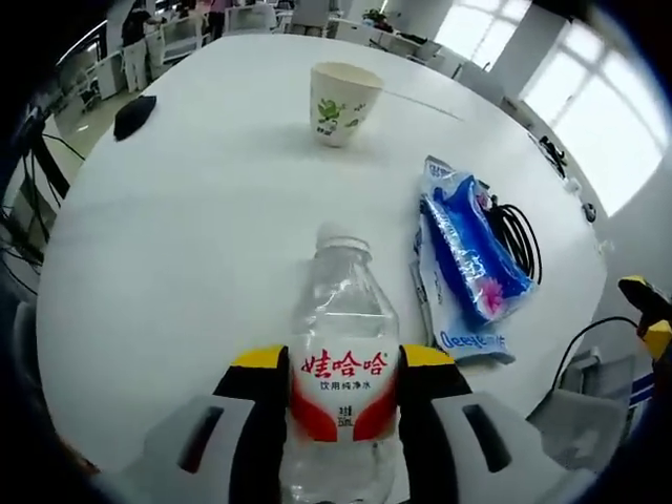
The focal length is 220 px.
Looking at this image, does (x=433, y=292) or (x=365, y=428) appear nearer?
(x=365, y=428)

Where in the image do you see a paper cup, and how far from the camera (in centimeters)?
(343, 101), 16.7 centimeters

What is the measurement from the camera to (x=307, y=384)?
0.080 meters

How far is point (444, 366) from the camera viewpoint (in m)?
0.077

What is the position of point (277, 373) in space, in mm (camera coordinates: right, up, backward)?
(-27, -52, -80)

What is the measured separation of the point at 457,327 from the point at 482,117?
0.723 metres

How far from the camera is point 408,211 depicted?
0.676ft

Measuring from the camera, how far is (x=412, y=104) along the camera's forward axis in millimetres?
354

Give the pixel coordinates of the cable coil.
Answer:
[522,236]

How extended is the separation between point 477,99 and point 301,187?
1030 mm

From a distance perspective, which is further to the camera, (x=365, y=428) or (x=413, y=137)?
(x=413, y=137)

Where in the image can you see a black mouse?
(134, 116)

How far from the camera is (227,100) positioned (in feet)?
0.754

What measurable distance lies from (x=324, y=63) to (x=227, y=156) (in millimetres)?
137

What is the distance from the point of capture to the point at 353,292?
107 millimetres

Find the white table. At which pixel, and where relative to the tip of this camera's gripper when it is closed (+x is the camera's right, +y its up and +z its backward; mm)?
(179, 242), offset (-123, 56, -12)

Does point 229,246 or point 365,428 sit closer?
point 365,428

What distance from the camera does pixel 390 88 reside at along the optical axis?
0.369m

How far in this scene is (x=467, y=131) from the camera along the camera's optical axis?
0.379m

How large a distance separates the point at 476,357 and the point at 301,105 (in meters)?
0.356

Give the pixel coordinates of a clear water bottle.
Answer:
(343, 357)

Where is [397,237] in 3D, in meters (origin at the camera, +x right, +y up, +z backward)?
(0.048, 0.010, -0.188)
